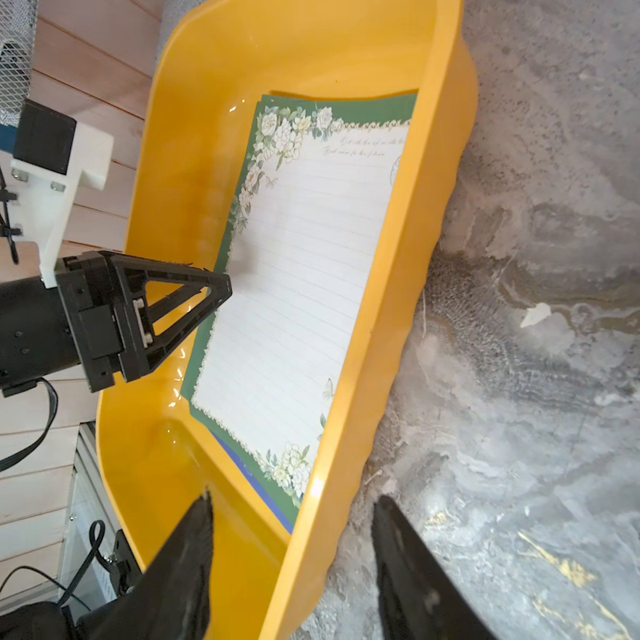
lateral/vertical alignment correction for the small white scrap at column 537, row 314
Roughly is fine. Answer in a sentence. That's 0.10 meters to the right and 0.02 meters up.
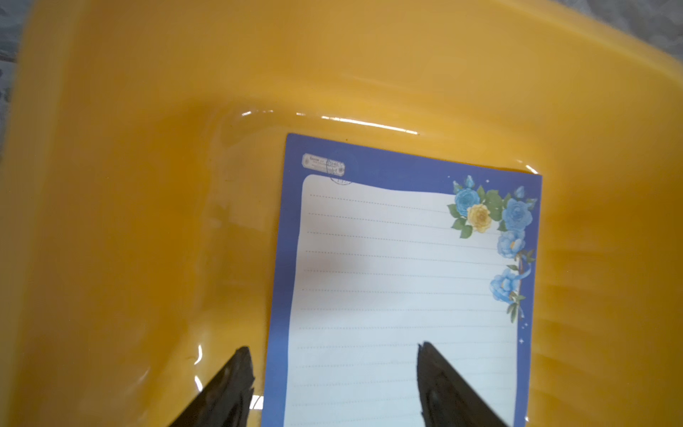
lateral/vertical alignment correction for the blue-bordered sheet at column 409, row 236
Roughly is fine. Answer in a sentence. That's 0.04 meters to the right and 0.02 meters up.
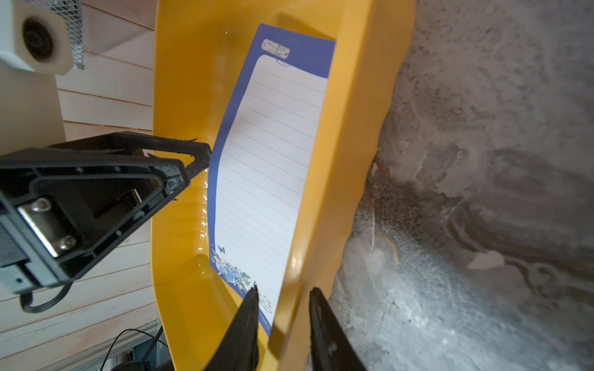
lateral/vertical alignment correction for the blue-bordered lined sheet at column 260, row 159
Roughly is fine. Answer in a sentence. That's 0.02 meters to the left and 0.03 meters up.
